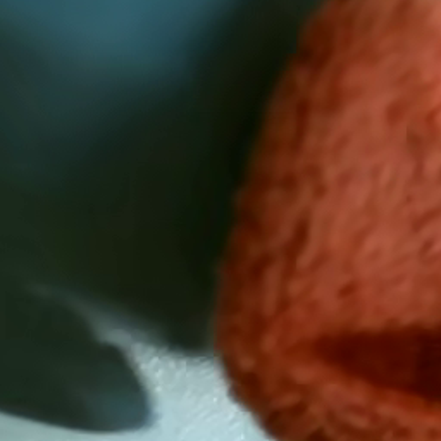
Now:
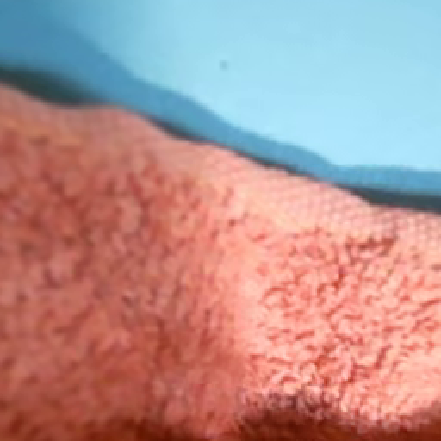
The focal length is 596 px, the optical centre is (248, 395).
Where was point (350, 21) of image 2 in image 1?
out of view
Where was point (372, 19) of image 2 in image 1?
out of view
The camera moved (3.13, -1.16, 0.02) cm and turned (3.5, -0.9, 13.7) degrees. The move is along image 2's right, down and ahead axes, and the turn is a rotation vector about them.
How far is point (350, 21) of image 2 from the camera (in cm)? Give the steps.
Match in image 1: out of view, so can't triangulate
Estimated depth ≈ 7.0 cm
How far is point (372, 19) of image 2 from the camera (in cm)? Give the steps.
Match in image 1: out of view, so can't triangulate
Estimated depth ≈ 7.1 cm
